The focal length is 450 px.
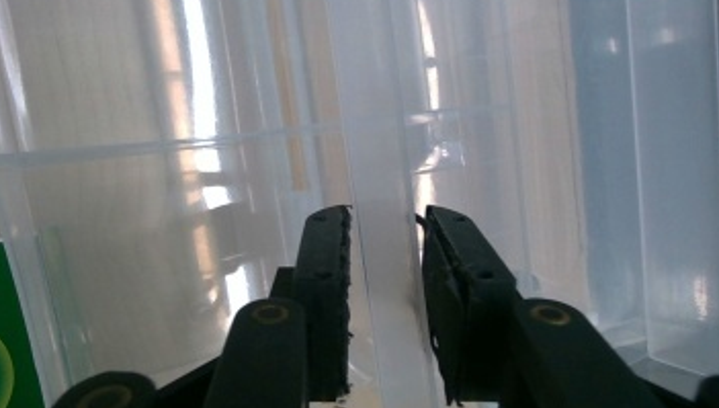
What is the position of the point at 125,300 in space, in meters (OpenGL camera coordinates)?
(-0.119, -0.049, -0.221)

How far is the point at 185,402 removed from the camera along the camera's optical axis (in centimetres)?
6.4

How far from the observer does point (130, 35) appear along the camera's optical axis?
0.225 metres

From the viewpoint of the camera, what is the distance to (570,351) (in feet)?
0.201

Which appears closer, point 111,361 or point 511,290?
point 511,290

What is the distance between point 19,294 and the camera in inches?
6.03

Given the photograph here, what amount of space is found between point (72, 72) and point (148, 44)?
3.9cm

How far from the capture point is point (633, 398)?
53 mm

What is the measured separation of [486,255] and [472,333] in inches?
0.65

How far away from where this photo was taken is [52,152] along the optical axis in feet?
0.700

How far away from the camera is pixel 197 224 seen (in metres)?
0.232

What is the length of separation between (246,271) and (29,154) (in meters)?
0.119

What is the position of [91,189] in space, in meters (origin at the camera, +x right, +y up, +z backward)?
(-0.134, 0.007, -0.218)

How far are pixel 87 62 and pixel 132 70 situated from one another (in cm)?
2.1

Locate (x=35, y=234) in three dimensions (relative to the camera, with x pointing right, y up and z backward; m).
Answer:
(-0.157, -0.015, -0.210)

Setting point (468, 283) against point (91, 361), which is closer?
point (468, 283)

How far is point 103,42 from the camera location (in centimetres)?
22.2

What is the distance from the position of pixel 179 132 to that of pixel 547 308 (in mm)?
209

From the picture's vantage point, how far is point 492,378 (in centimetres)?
7.7

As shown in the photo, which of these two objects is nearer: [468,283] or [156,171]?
[468,283]
